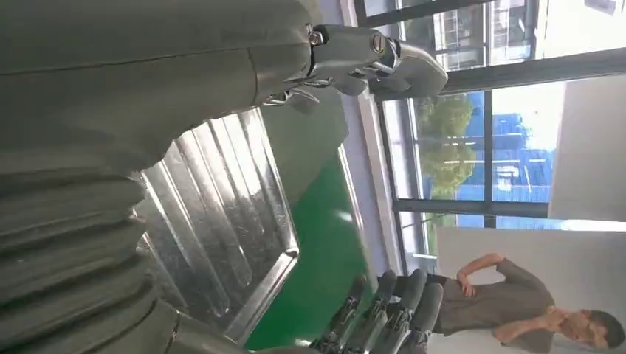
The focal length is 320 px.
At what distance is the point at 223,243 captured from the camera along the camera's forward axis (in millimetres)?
313

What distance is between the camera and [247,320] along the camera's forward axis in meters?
0.326
